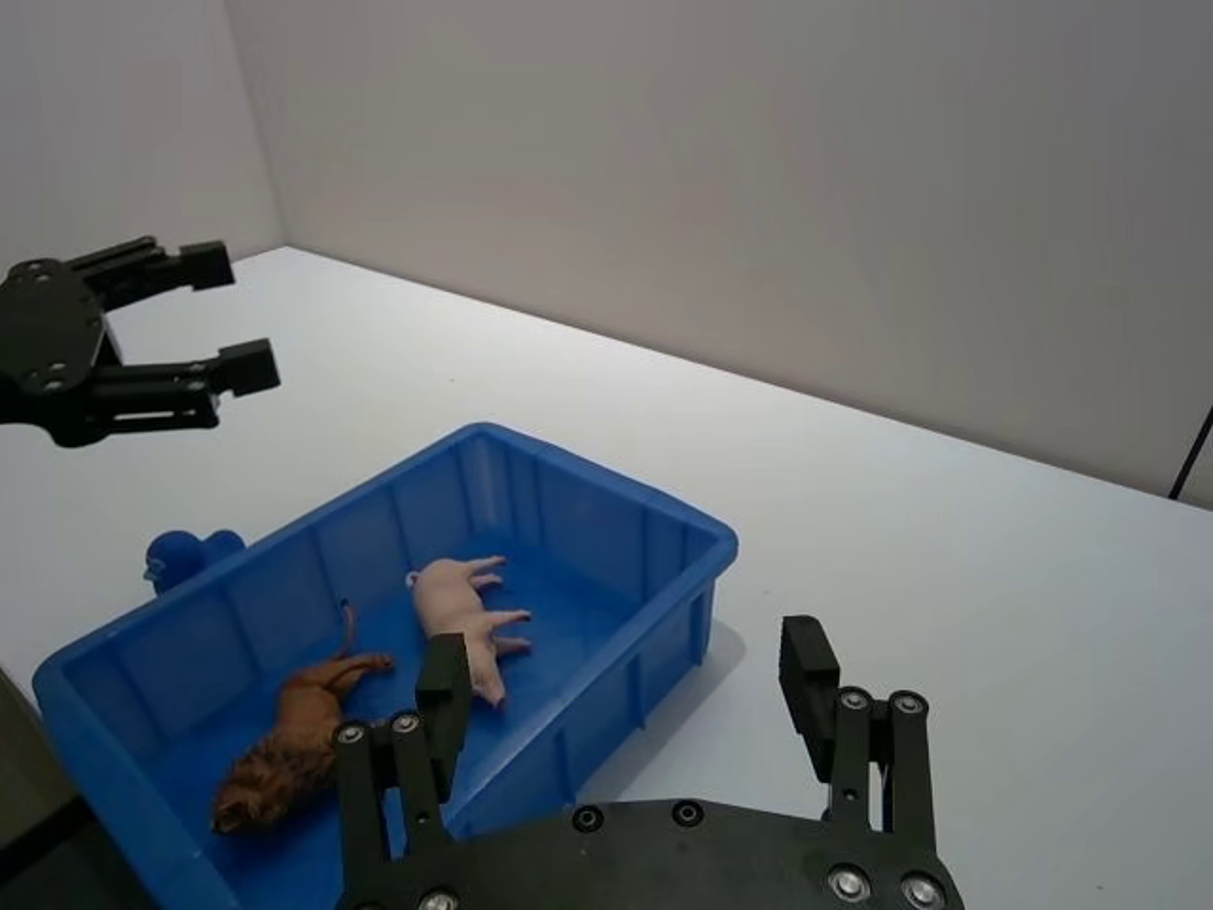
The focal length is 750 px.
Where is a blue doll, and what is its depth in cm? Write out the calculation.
Position in the image: (179, 558)
Opposite edges: (145, 573), (222, 529)
Apparent size = sqrt((222 - 145)**2 + (573 - 529)**2) = 89 px
Real size ~ 4.7 cm
Depth = focal length * real size / apparent size = 750 * 4.7 / 89 = 39.6 cm
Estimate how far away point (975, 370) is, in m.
0.507
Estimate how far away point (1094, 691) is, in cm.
34.5
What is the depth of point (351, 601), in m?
0.387
